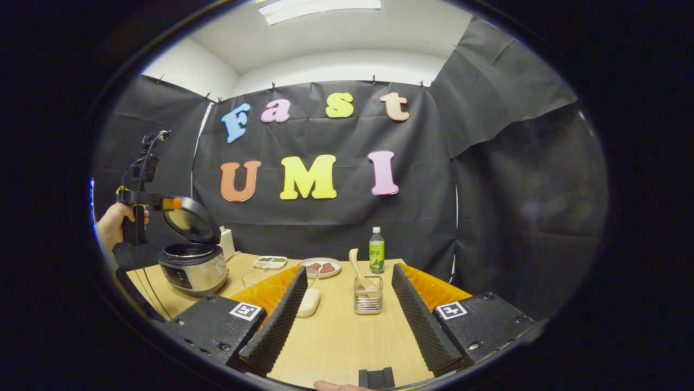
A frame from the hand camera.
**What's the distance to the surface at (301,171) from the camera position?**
Roughly 39.3 inches.

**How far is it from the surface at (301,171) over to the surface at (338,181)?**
roughly 9.1 inches

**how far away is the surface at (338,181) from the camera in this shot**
I'd estimate 39.3 inches.

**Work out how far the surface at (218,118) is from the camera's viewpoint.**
Somewhere near 36.6 inches.

